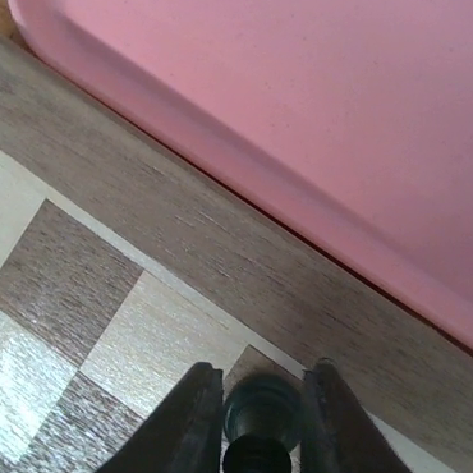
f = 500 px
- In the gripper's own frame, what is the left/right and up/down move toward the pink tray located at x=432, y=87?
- 4.4 cm to the right, 4.4 cm up
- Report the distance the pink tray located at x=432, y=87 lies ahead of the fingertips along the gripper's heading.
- 6.6 cm
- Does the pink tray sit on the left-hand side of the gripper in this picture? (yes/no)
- no
